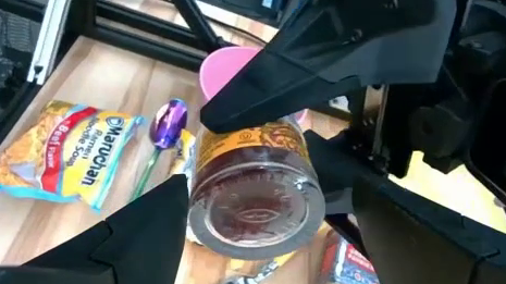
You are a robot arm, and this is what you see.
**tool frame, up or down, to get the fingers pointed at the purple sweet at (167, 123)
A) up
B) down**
B

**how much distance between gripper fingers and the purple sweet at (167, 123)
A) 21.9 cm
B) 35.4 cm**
B

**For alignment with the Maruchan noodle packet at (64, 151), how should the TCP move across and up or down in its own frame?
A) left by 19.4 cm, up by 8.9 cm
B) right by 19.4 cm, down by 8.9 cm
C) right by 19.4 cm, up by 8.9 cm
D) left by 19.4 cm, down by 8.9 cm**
D

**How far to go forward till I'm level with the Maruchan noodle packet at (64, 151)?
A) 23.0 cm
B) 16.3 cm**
A

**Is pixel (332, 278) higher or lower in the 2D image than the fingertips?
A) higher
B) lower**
B

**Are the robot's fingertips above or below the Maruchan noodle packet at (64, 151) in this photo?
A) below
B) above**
A

